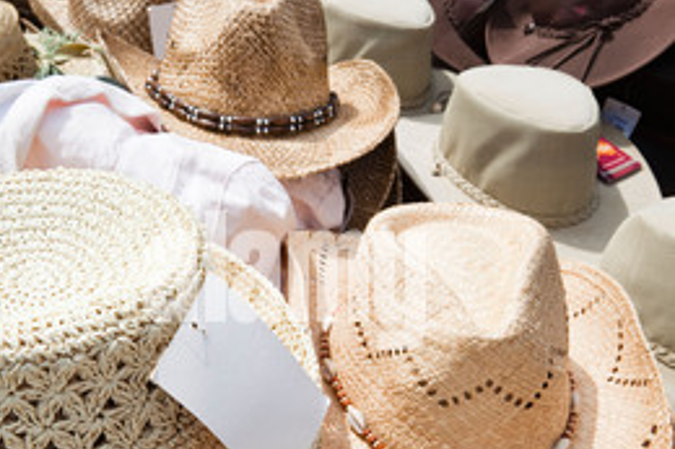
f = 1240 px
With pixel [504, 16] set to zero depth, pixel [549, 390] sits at -64 cm.
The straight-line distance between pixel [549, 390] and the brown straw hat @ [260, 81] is 45 cm.
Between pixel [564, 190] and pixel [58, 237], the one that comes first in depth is pixel [58, 237].
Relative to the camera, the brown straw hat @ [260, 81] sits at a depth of 128 cm.
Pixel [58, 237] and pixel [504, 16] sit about 99 cm from each other.
